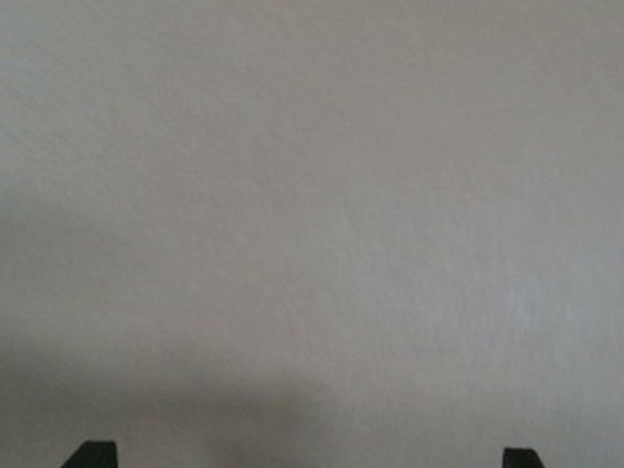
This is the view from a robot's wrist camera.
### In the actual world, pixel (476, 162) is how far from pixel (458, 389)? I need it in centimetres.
roughly 8.5 centimetres

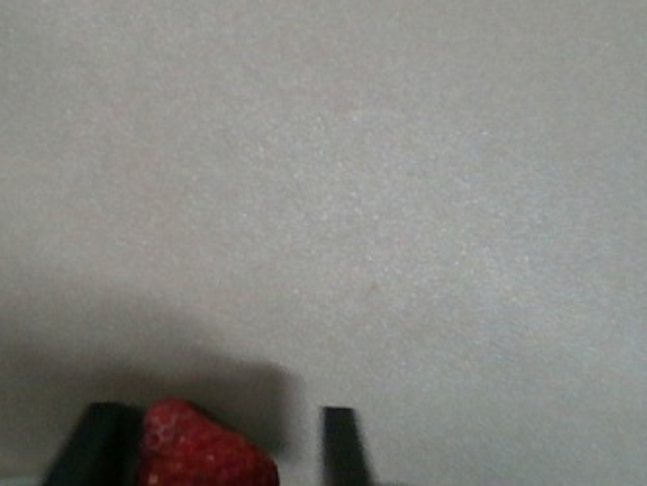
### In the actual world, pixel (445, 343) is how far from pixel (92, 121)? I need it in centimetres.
roughly 9.4 centimetres

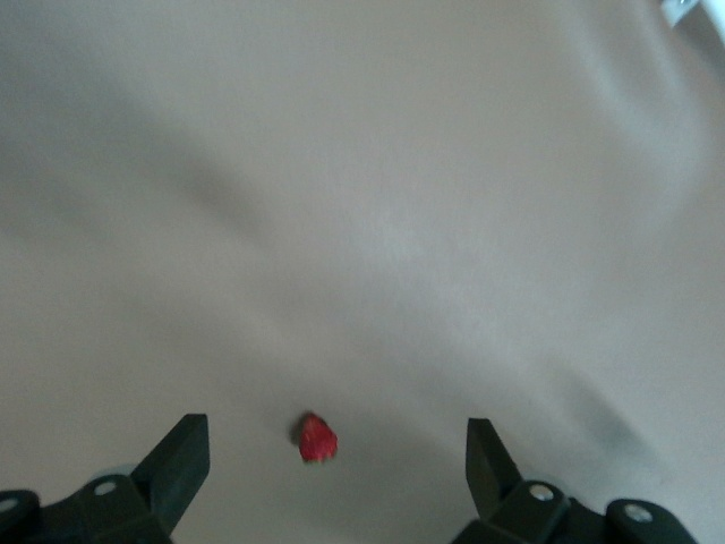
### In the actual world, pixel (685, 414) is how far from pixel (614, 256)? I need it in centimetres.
roughly 22.6 centimetres

